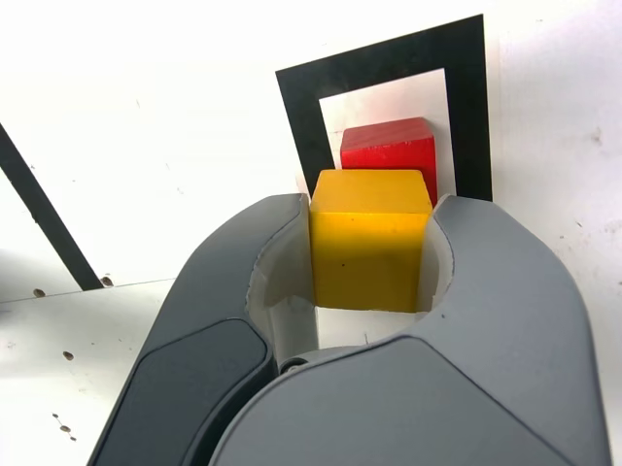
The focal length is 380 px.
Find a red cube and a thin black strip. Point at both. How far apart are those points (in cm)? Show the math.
Red cube: at (402, 143), depth ≈ 15.0 cm
Thin black strip: at (44, 214), depth ≈ 25.3 cm
Offset across the image ≈ 21.6 cm
Depth offset = 25.3 − 15.0 = 10.3 cm
Straight-line distance = √(offset across the image² + depth offset²) = √(21.6² + 10.3²) = 23.9 cm
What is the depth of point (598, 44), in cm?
16.5
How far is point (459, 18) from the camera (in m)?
0.168
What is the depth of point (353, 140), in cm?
17.0
